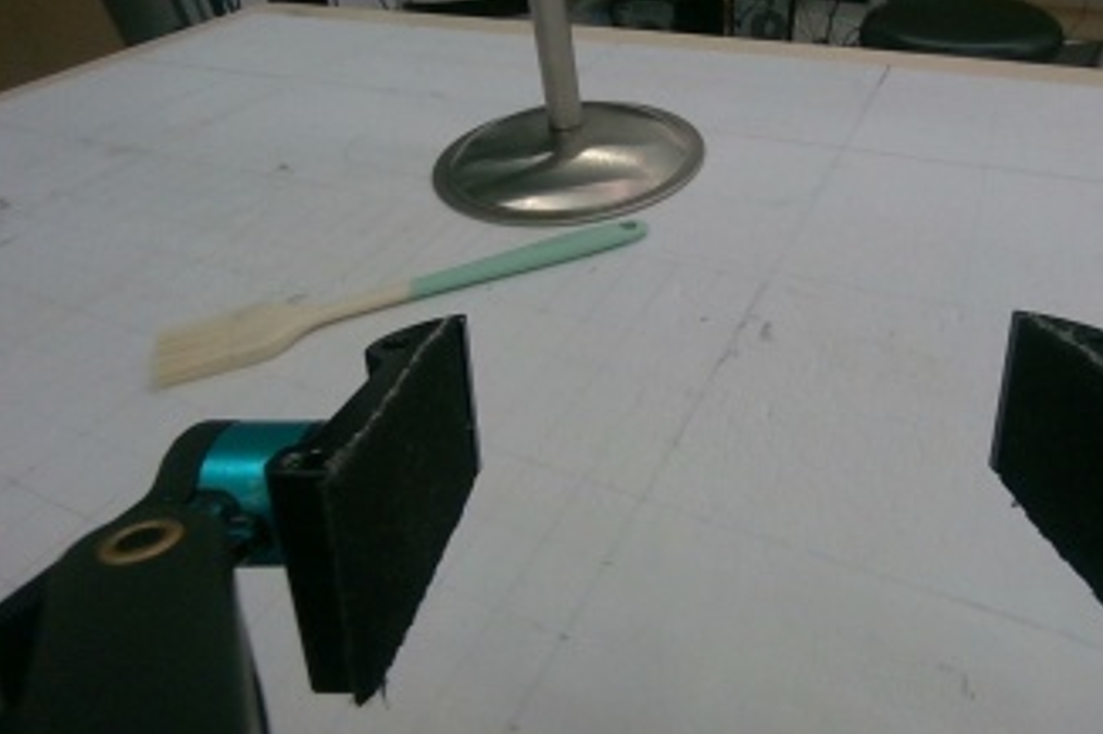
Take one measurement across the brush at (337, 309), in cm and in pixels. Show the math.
True size ~ 20.6 cm
Edge pixels: (154, 362), (642, 223)
Size in pixels = sqrt((642 - 154)**2 + (362 - 223)**2) = 507 px
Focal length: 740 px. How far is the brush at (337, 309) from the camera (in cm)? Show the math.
Distance = focal length * true size / size in pixels = 740 * 20.6 / 507 = 30.1 cm
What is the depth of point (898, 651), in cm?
17.6
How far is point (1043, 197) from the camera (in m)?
0.332
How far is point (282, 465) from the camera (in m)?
0.067
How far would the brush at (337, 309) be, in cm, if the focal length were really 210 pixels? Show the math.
Distance = focal length * true size / size in pixels = 210 * 20.6 / 507 = 8.5 cm
